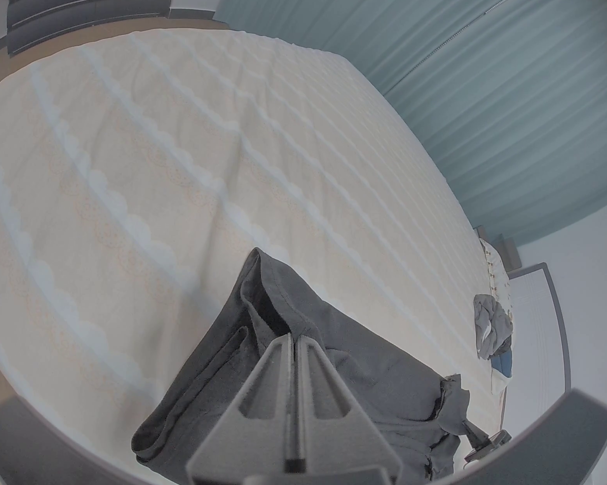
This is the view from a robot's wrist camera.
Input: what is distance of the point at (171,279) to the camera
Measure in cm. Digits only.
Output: 13.0
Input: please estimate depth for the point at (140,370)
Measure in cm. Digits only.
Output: 9.7
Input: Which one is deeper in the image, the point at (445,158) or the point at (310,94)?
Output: point at (445,158)
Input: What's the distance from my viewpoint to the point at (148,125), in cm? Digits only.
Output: 15.1
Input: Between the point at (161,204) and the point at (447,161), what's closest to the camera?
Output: point at (161,204)
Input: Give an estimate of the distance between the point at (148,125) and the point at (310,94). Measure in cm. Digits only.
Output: 34.3
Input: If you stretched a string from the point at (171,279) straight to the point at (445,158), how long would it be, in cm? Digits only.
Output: 167.6
